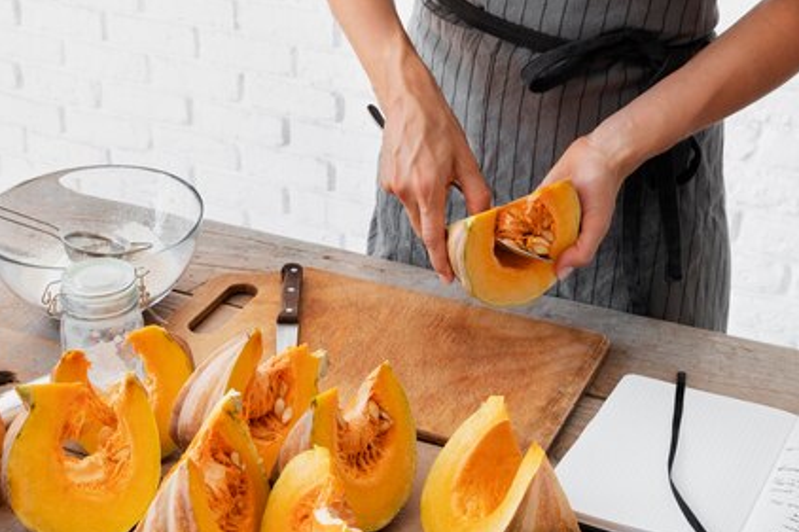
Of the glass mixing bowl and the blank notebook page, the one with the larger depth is the glass mixing bowl.
